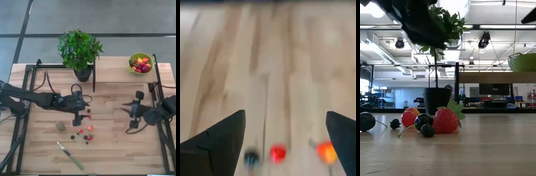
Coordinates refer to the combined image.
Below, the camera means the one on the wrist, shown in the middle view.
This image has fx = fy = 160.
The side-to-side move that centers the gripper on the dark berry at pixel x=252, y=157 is 40 mm to the left.
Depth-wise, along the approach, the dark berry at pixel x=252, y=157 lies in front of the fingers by 89 mm.
